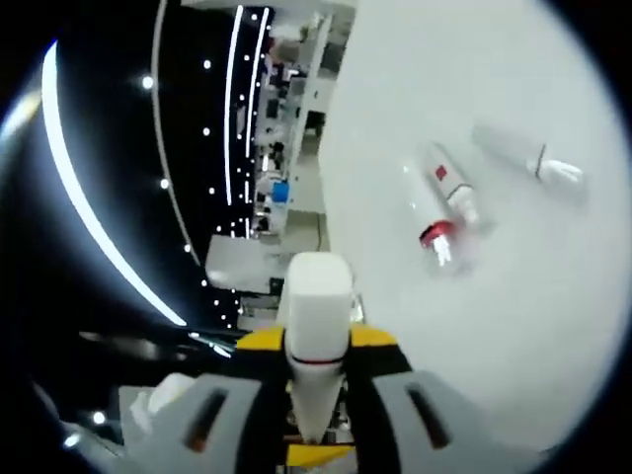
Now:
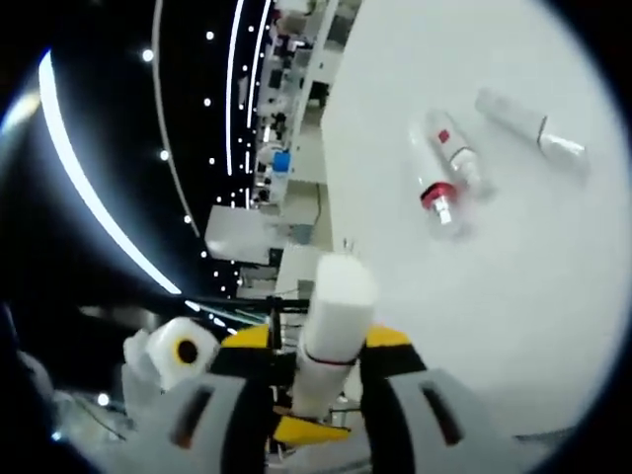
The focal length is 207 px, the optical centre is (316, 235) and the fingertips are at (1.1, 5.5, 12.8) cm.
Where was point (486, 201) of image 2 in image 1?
[485, 235]
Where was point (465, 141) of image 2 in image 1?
[462, 177]
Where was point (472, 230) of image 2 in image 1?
[472, 266]
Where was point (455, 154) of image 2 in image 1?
[453, 192]
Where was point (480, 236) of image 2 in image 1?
[479, 270]
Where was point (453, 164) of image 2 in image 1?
[451, 202]
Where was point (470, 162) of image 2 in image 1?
[468, 200]
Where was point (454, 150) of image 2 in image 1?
[452, 188]
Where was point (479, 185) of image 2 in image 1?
[477, 221]
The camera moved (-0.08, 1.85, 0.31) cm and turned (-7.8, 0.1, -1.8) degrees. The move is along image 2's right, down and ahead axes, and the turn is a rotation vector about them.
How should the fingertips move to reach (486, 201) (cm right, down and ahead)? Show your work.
Match in image 1: (485, 235)
Lens distortion: too large to triangulate
Depth by eye: about 14.7 cm
Right of the camera: about 16.4 cm
Down from the camera: about -3.2 cm
Offset = (right, down, depth) - fingertips = (16.4, -3.2, 14.7) - (1.1, 5.5, 12.8) = (15.3, -8.7, 1.9) cm
Between the fingers? no
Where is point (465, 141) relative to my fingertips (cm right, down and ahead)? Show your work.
Match in image 1: (462, 177)
Lens distortion: too large to triangulate
Depth by eye: about 15.1 cm
Right of the camera: about 15.0 cm
Down from the camera: about -9.4 cm
Offset = (right, down, depth) - fingertips = (15.0, -9.4, 15.1) - (1.1, 5.5, 12.8) = (13.9, -14.9, 2.3) cm
Between the fingers? no
